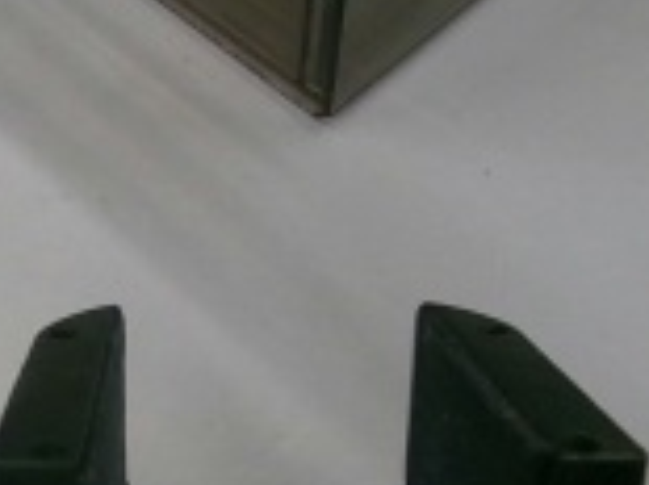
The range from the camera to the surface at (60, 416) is 7.6 cm.
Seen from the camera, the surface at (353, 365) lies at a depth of 16.6 cm.
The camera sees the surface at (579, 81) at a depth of 20.6 cm.
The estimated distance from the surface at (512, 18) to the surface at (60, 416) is 16.6 cm.
